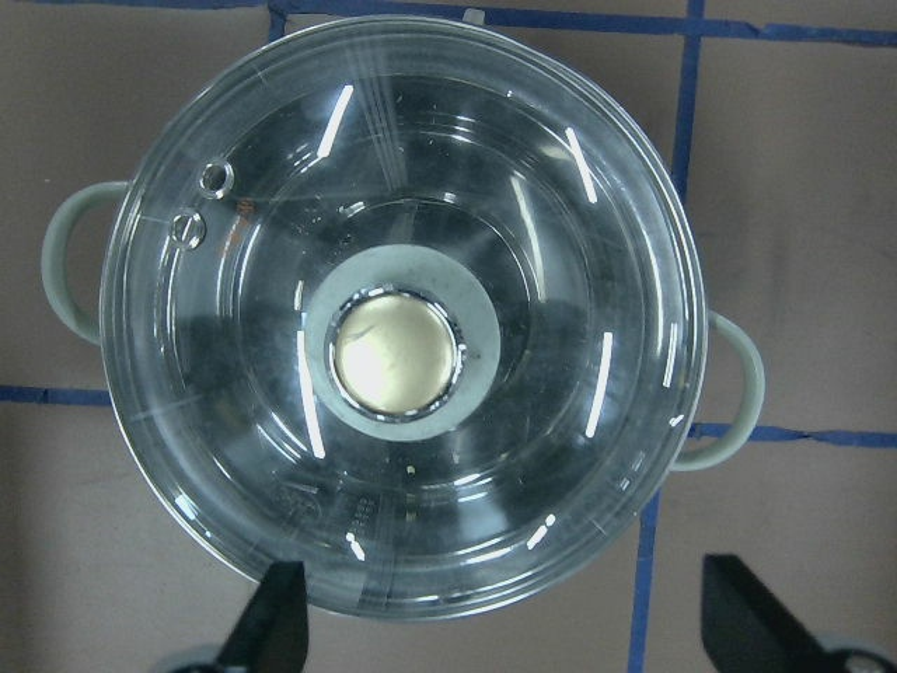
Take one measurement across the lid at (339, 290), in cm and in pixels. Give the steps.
True size ≈ 23.7 cm
Opposite edges: (127, 199), (682, 437)
Size in the image = √((682 − 127)² + (437 − 199)²) = 604 px
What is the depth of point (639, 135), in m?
0.249
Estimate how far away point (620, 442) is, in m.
0.279
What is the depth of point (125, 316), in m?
0.257
